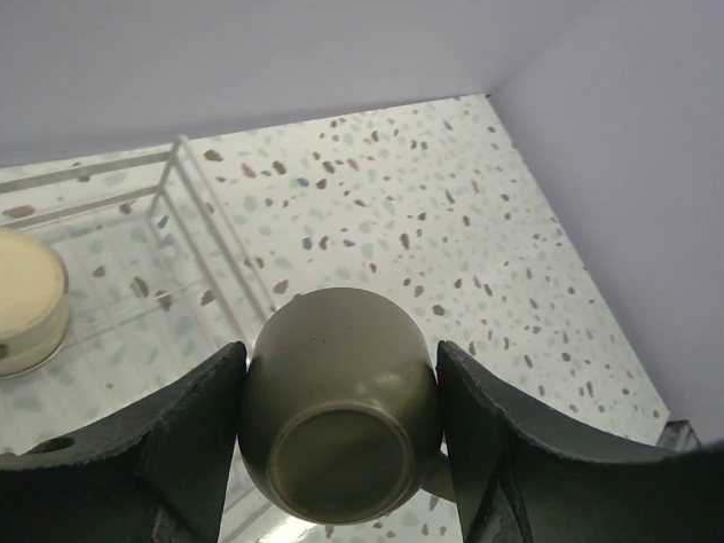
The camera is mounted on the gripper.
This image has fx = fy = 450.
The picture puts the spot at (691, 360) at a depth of 79.3 centimetres.
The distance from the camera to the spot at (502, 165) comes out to 80.5 centimetres.
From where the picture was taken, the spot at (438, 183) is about 68.3 centimetres away.
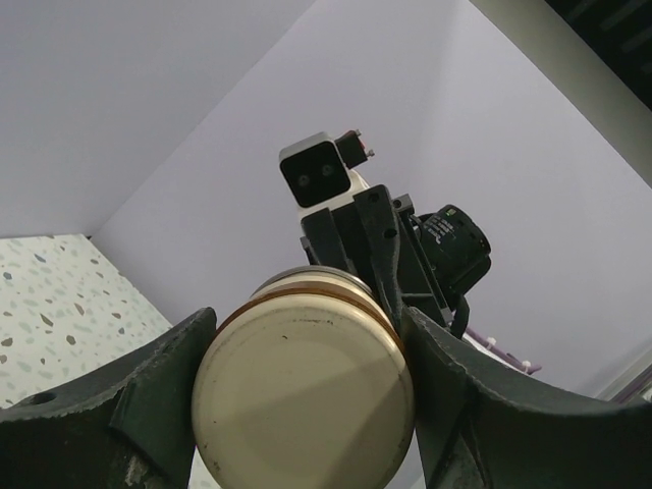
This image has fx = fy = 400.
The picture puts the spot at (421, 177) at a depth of 83.3 centimetres.
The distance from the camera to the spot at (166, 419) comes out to 10.1 centimetres.
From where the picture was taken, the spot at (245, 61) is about 81.1 centimetres away.
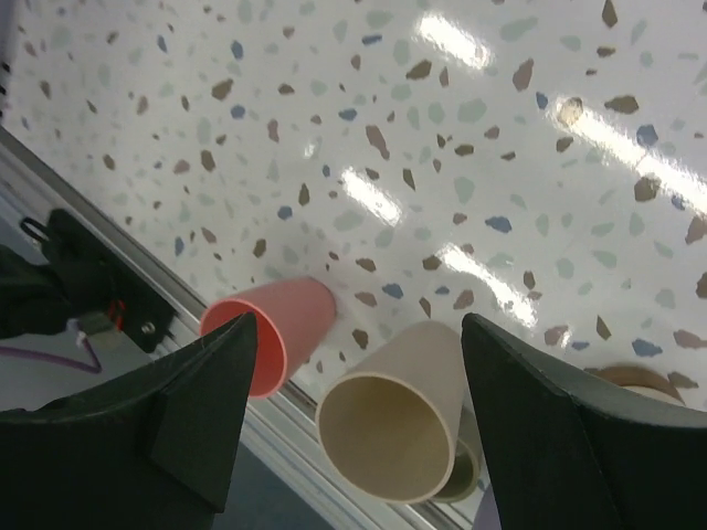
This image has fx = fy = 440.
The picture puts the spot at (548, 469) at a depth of 8.1 centimetres.
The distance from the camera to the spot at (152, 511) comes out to 7.8 centimetres.
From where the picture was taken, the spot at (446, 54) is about 31.3 centimetres away.
